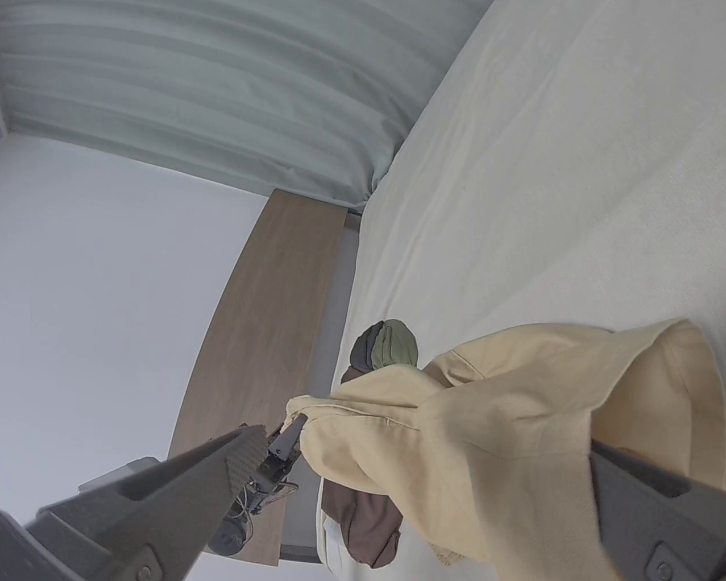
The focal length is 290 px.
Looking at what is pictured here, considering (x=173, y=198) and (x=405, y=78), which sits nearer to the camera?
(x=405, y=78)

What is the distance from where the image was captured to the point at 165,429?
863 mm

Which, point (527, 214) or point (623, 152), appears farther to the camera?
point (527, 214)

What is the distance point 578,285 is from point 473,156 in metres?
0.362

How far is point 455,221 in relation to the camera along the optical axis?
0.487 metres

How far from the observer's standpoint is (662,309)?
0.456ft

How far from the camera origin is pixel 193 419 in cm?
86.5

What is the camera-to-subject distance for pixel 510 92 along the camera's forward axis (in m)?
0.409

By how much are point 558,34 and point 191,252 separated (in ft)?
4.638

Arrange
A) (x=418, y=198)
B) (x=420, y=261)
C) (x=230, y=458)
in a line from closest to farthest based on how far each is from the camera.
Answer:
(x=230, y=458) → (x=420, y=261) → (x=418, y=198)

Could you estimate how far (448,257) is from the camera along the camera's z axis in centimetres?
47.8

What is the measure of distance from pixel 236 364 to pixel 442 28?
135.7 centimetres

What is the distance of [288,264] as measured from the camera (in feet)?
4.082

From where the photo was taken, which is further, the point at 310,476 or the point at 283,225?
the point at 283,225

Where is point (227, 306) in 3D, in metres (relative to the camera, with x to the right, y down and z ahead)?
(-0.515, 0.062, 1.085)

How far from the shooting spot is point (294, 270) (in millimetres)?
1241

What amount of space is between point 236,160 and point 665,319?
1.571m

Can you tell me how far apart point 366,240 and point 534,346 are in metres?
1.024

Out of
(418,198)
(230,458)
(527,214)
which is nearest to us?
(230,458)

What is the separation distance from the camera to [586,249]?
215mm

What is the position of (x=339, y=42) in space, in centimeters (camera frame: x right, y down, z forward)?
(-10.8, -87.4, 85.6)

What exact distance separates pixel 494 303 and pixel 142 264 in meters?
1.358

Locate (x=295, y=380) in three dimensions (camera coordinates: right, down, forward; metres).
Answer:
(-0.239, 0.315, 1.017)
